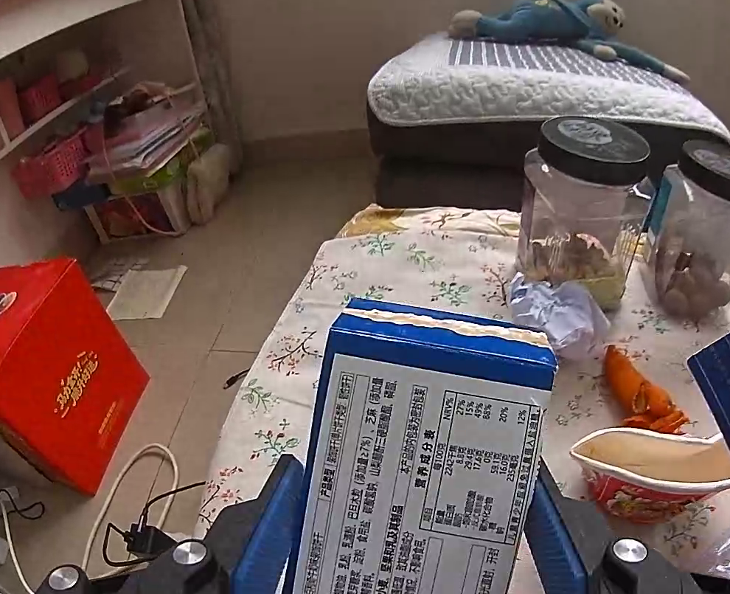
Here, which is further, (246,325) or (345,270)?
(246,325)

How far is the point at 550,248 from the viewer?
36.3 cm

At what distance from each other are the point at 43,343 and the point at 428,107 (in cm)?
64.0

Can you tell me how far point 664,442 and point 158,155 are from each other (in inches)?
42.82

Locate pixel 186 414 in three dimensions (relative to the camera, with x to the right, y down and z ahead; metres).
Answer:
(-0.302, 0.187, 0.703)

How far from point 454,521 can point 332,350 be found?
0.165 feet

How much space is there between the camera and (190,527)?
547 millimetres

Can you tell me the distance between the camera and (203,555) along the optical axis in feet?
0.23

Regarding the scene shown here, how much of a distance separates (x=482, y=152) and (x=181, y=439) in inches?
25.28

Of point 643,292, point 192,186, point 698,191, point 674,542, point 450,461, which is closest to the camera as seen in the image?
point 450,461

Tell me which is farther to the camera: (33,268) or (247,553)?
(33,268)

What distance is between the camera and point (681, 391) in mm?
313

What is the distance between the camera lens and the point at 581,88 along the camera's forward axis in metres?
0.55

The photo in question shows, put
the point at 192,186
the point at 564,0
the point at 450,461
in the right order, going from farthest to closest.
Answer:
the point at 192,186 → the point at 564,0 → the point at 450,461

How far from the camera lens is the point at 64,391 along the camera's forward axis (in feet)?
1.85

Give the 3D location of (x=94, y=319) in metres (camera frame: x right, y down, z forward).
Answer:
(-0.430, 0.022, 0.631)

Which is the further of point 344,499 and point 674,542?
point 674,542

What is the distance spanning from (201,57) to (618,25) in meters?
1.02

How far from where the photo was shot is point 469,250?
466 mm

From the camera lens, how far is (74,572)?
6.1cm

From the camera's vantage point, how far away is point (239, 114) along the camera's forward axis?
4.180 ft

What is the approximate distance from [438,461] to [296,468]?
0.115ft

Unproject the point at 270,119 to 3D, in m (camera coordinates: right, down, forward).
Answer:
(-0.289, -0.534, 1.274)
